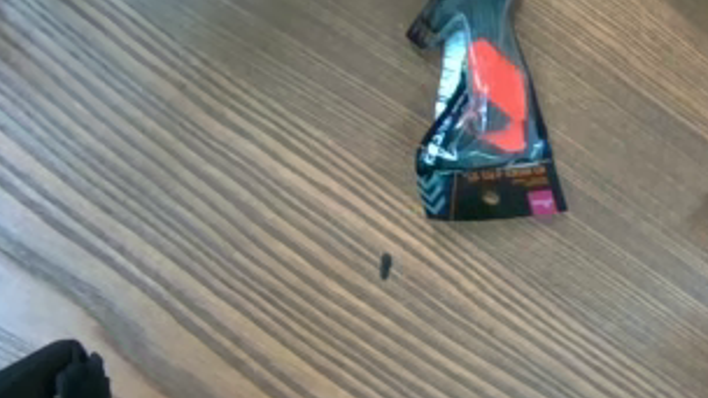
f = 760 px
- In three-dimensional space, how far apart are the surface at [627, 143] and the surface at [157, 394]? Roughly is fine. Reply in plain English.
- Around 266 mm, point to point.
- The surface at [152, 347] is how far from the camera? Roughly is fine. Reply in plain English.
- Looks like 378 mm.
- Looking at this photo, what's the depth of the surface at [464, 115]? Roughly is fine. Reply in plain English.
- It's 364 mm away.
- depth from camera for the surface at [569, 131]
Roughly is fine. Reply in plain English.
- Around 393 mm.
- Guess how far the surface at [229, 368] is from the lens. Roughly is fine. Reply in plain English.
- I'd estimate 381 mm.
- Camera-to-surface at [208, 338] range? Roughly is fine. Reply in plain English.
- 380 mm or so.
